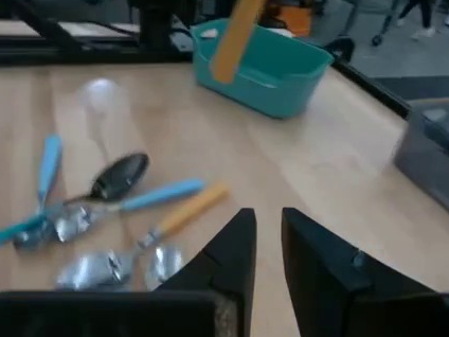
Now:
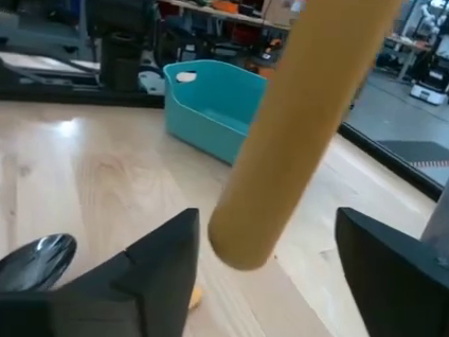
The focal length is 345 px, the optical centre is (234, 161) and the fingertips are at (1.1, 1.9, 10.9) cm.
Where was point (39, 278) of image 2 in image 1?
[132, 174]
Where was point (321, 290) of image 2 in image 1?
[309, 187]
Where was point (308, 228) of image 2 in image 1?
[306, 149]
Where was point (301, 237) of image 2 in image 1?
[299, 155]
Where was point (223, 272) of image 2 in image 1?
[240, 174]
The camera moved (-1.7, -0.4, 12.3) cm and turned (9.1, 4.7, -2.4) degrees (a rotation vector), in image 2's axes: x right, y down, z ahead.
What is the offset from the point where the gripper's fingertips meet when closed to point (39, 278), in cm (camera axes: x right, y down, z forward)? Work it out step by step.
Match in image 1: (132, 174)
Lens distortion: small
With the camera's turn undone = (132, 174) rotated by (-9.1, -4.7, 2.4) degrees = (96, 226)
Parallax in x = 96 - 39 = 57 px
Pixels from centre = 96 - 234 = -138 px
Depth = (focal length * move right - pixels from centre * move ahead) / parallax = (345 * (-1.7) - (-138) * 12.3) / 57 = (-586.5 - (-1697.4)) / 57 = 1110.9 / 57 = 19.5 cm
Right of the camera = (x - centre x) * depth / focal length = (39 - 234) * 19.5 / 345 = -11.0 cm
Down from the camera = (y - centre y) * depth / focal length = (278 - 161) * 19.5 / 345 = 6.6 cm
From the fingertips = (right, down, depth) - fingertips = (-11.0, 6.6, 19.5) - (1.1, 1.9, 10.9) = (-12.1, 4.7, 8.6) cm
If I closed now, would that point be between the fingertips? no
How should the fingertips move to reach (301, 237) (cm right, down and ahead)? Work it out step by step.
Match in image 1: (299, 155)
Lens distortion: small
With the camera's turn undone = (299, 155) rotated by (-9.1, -4.7, 2.4) degrees = (270, 212)
Parallax in x = 270 - 301 = -31 px
Pixels from centre = 270 - 234 = 36 px
Depth = (focal length * move right - pixels from centre * move ahead) / parallax = (345 * (-1.7) - 36 * 12.3) / (-31) = (-586.5 - 442.8) / (-31) = -1029.3 / (-31) = 33.2 cm
Right of the camera = (x - centre x) * depth / focal length = (301 - 234) * 33.2 / 345 = 6.4 cm
Down from the camera = (y - centre y) * depth / focal length = (237 - 161) * 33.2 / 345 = 7.3 cm
From the fingertips = (right, down, depth) - fingertips = (6.4, 7.3, 33.2) - (1.1, 1.9, 10.9) = (5.3, 5.4, 22.3) cm
If I closed now, would that point be between the fingertips? no
